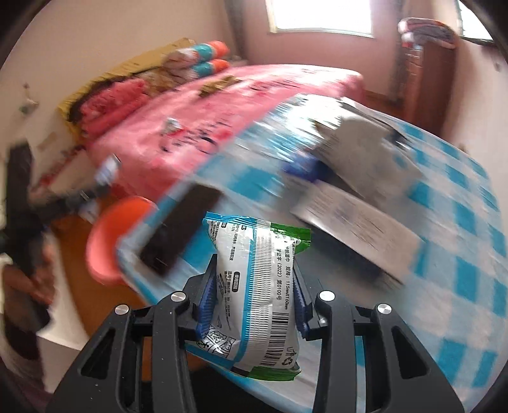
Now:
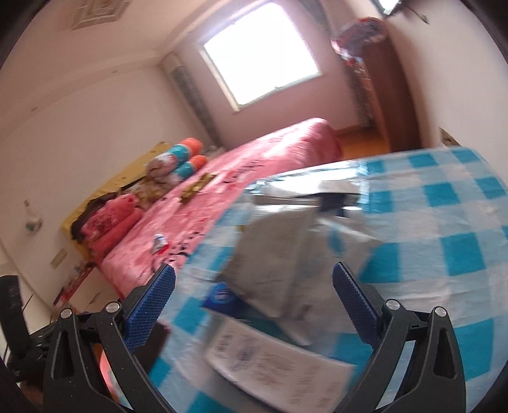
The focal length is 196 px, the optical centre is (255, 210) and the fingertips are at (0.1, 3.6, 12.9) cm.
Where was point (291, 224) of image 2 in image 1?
[372, 133]
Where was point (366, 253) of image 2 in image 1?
[418, 178]
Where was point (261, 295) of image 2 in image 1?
[347, 173]
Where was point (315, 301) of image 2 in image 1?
[383, 193]
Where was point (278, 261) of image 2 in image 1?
[363, 153]
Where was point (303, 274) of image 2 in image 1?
[375, 170]
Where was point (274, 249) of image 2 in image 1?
[360, 143]
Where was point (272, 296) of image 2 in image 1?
[355, 177]
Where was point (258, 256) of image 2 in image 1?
[350, 143]
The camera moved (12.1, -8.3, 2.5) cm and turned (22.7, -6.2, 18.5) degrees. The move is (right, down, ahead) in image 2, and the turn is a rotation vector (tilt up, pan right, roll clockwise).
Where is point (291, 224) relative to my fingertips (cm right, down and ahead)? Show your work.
Match in image 1: (372, 133)
Lens distortion: too large to triangulate
Depth by eye ≈ 21.3 cm
Right of the camera = (x - centre x) * depth / focal length = (291 - 255) * 21.3 / 196 = 3.9 cm
Down from the camera = (y - centre y) * depth / focal length = (224 - 210) * 21.3 / 196 = 1.5 cm
From the fingertips = (right, down, depth) - fingertips = (3.9, 1.5, 21.3) - (0.1, 3.6, 12.9) = (3.8, -2.1, 8.4) cm
Would closing now pinch that exact spot? no
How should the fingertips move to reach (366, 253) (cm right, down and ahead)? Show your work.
Match in image 1: (418, 178)
Lens distortion: too large to triangulate
Depth by eye ≈ 16.6 cm
Right of the camera ≈ 10.8 cm
Down from the camera ≈ 4.3 cm
From the fingertips = (right, down, depth) - fingertips = (10.8, 4.3, 16.6) - (0.1, 3.6, 12.9) = (10.7, 0.7, 3.7) cm
Would closing now pinch that exact spot? no
